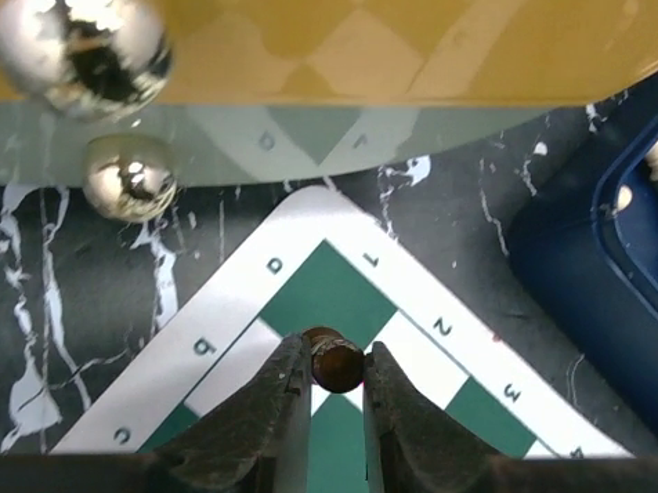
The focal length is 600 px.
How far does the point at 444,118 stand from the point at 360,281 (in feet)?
0.284

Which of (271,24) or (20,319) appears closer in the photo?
(271,24)

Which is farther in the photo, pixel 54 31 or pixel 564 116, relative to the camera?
pixel 564 116

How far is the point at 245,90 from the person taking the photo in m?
0.110

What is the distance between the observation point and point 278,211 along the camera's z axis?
21.4cm

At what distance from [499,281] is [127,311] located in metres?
0.137

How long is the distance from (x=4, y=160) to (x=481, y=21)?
10.8cm

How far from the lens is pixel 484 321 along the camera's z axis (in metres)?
0.226

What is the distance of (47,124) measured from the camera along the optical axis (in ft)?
0.417

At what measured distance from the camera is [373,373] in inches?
4.48

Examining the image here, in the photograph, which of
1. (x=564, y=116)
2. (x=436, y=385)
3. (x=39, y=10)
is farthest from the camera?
(x=564, y=116)

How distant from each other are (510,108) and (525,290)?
0.114 m

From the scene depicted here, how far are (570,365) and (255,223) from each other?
0.441ft

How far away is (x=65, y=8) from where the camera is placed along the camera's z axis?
0.220 feet

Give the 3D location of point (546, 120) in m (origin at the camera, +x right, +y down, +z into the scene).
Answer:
(0.091, -0.052, 0.248)

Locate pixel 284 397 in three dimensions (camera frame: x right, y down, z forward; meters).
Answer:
(-0.008, 0.026, 0.101)

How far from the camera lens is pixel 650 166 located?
0.246 metres

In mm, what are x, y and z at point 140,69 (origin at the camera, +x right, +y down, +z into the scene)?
(-23, -21, 74)

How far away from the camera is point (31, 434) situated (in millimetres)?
184

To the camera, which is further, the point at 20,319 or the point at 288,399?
the point at 20,319

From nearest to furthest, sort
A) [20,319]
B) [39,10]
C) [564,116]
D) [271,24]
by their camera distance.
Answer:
[39,10]
[271,24]
[20,319]
[564,116]

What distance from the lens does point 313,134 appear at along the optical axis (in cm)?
14.5

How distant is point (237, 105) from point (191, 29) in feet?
0.105
